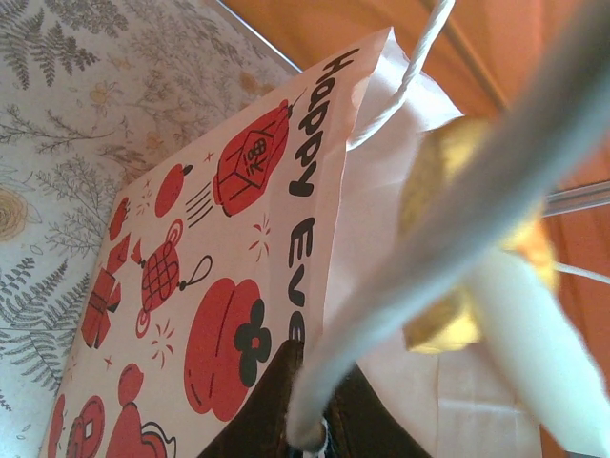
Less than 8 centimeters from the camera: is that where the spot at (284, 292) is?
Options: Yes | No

No

